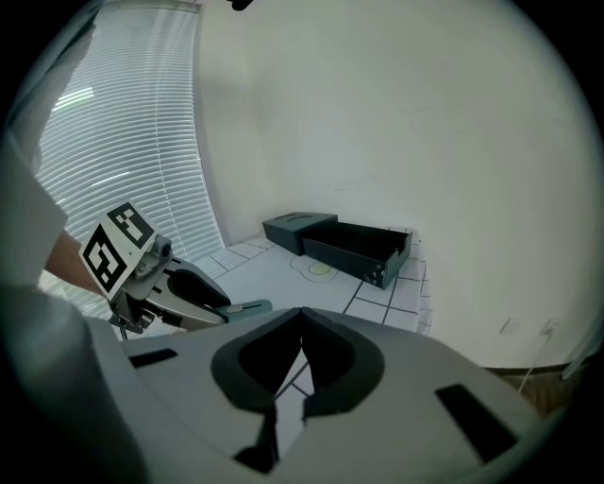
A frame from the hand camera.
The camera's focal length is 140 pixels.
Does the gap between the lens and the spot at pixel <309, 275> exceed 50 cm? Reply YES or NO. NO
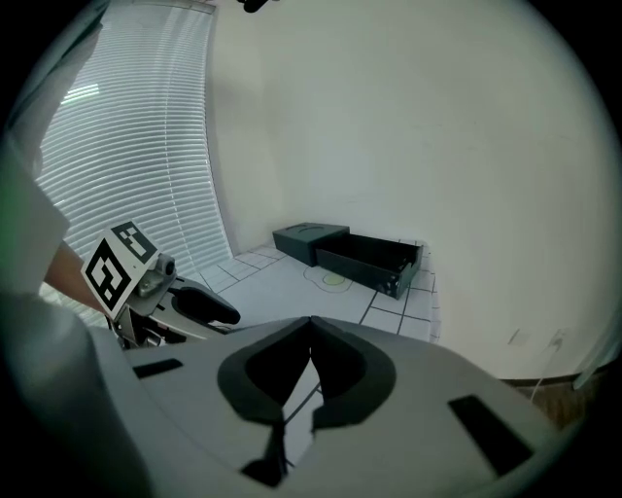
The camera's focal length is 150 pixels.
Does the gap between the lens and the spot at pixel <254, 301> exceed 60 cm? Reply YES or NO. NO
